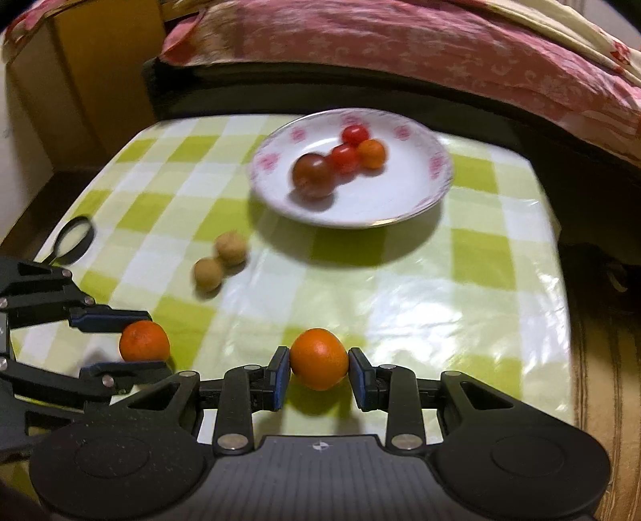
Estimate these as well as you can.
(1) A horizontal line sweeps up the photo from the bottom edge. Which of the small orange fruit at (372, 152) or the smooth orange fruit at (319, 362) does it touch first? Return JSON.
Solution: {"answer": "the smooth orange fruit"}
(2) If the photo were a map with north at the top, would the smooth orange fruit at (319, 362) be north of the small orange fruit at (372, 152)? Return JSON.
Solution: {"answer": "no"}
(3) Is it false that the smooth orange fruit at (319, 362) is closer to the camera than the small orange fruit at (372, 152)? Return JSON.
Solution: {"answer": "no"}
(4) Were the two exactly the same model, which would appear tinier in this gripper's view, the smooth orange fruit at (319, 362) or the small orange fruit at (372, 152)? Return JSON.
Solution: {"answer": "the small orange fruit"}
